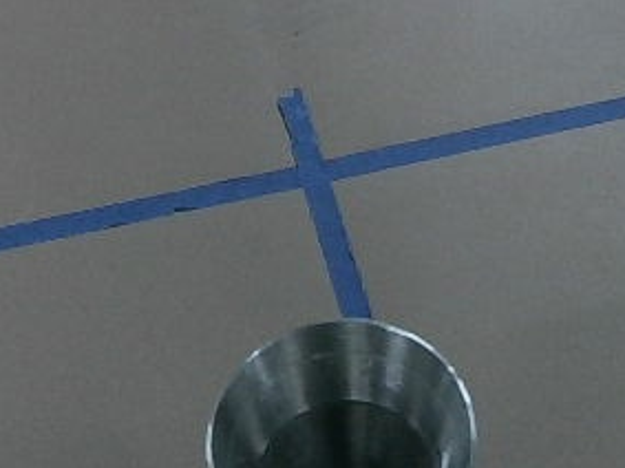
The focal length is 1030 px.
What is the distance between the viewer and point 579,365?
316 mm

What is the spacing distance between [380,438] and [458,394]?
0.026 metres

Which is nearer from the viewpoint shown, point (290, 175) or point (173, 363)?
point (173, 363)

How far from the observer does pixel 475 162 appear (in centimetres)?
36.7

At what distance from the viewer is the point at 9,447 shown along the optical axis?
31.1 cm

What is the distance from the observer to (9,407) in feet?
1.047

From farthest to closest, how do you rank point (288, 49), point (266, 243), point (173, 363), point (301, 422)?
point (288, 49)
point (266, 243)
point (173, 363)
point (301, 422)

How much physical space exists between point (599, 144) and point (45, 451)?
0.708 feet

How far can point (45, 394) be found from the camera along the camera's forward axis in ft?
1.054

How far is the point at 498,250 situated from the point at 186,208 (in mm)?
108

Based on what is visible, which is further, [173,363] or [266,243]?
[266,243]

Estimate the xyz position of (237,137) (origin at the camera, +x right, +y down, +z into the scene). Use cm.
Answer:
(-2.7, -3.5, 37.9)

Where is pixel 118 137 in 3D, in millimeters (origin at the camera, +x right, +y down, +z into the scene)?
(-70, -35, 381)

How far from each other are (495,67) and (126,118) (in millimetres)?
141

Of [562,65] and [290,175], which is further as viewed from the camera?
[562,65]

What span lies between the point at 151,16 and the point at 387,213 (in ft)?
0.444

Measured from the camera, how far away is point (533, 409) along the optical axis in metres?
0.309

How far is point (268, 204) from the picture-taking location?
360 mm

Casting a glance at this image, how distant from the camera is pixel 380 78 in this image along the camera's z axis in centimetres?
39.4

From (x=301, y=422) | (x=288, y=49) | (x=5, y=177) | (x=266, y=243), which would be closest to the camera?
(x=301, y=422)

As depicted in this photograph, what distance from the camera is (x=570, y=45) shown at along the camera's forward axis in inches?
15.74

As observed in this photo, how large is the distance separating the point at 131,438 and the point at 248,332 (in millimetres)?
48

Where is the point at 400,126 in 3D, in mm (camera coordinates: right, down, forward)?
(33, -40, 379)
